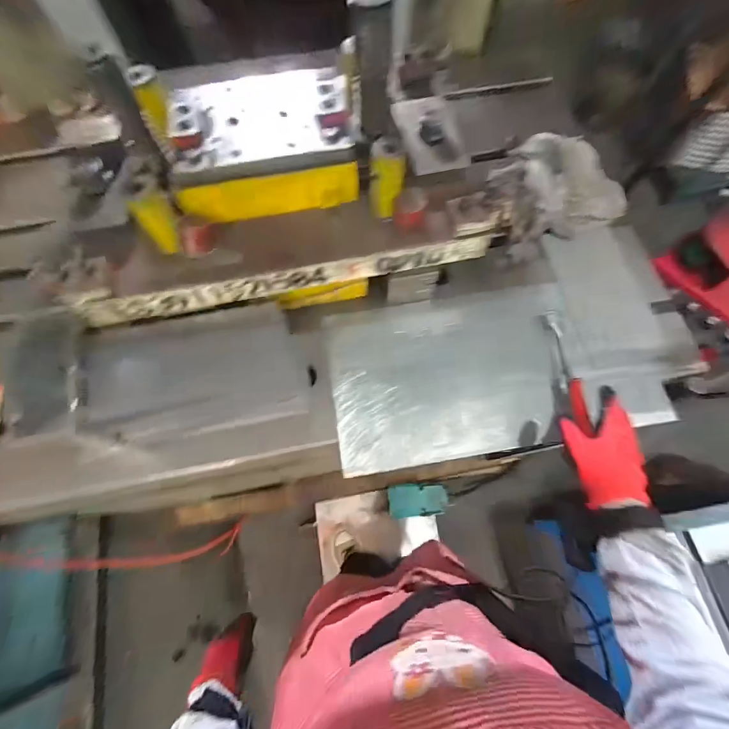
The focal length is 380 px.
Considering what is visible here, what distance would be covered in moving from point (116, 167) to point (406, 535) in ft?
4.014

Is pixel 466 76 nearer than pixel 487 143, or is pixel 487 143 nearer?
pixel 487 143

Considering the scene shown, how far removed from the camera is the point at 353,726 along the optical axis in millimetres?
213

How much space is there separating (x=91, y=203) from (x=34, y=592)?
1193 millimetres

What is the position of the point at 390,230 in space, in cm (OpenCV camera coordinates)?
(3.7, -19.0, 54.3)

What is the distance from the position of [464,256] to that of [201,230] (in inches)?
14.53

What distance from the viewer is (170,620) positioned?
4.336 feet

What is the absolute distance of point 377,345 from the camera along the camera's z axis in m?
0.625

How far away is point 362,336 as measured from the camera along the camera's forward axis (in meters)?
0.624

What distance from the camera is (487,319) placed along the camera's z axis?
25.15 inches

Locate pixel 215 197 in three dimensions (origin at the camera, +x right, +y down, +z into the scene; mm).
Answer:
(-190, -213, 488)

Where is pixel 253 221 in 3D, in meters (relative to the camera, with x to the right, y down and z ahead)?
(-0.153, -0.198, 0.528)

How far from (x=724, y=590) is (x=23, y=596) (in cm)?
195.5

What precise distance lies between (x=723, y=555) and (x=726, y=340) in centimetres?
59.3

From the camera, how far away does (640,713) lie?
32.0 cm

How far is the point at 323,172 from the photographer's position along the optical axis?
510mm

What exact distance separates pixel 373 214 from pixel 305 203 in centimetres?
9.7

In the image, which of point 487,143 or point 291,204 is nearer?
point 291,204

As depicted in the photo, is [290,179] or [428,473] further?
[428,473]

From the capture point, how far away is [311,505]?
4.360ft

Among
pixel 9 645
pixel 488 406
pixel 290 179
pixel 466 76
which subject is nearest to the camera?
pixel 290 179

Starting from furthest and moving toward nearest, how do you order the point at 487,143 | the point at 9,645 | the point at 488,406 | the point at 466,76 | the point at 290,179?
the point at 9,645, the point at 466,76, the point at 487,143, the point at 488,406, the point at 290,179

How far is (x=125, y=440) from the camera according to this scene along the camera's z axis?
54.0 cm
